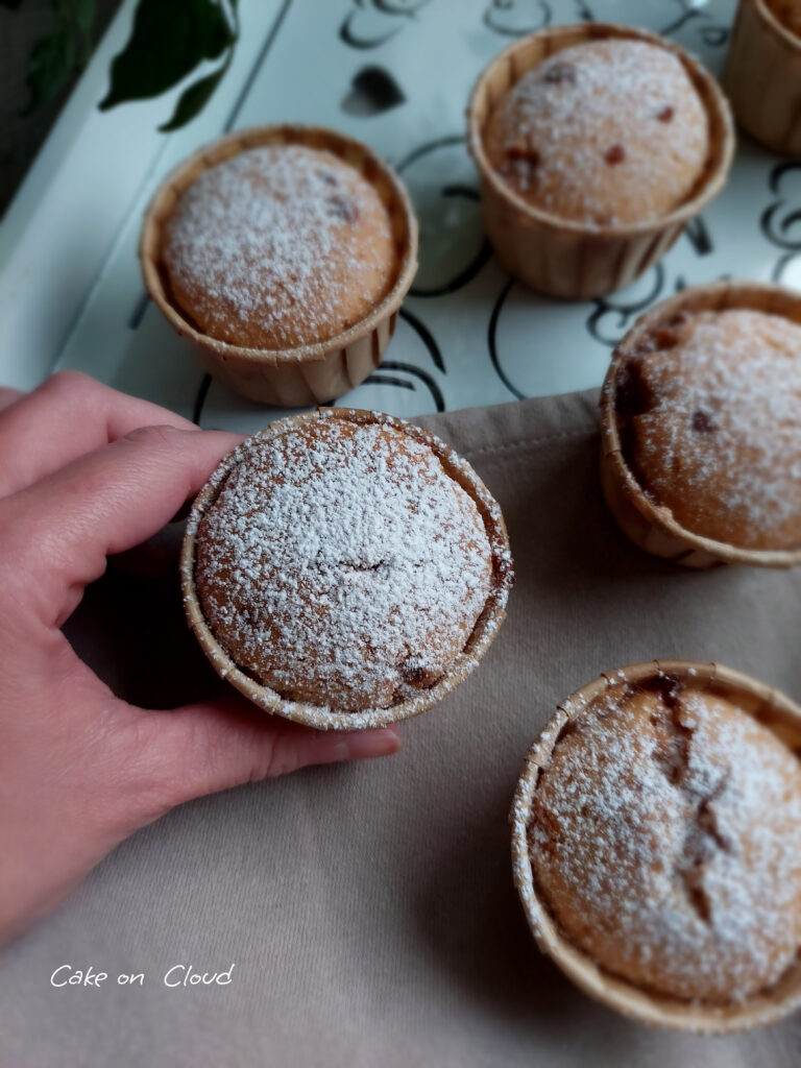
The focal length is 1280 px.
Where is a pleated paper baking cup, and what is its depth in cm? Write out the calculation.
Position in the image: (456, 664)
Edges: (200, 641), (504, 533)
Size in the image = sqrt((504 - 200)**2 + (641 - 533)**2) = 323 px
Physical size ~ 6.8 cm
Depth = focal length * physical size / size in the image = 1280 * 6.8 / 323 = 26.9 cm
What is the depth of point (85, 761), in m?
0.251
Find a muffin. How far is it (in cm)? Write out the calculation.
Position in the image: (346, 568)
Edges: (186, 559), (509, 578)
Size in the image = sqrt((509 - 186)**2 + (578 - 559)**2) = 324 px
Physical size ~ 6.8 cm
Depth = focal length * physical size / size in the image = 1280 * 6.8 / 324 = 26.9 cm
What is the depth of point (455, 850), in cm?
28.2
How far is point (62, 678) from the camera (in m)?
0.255
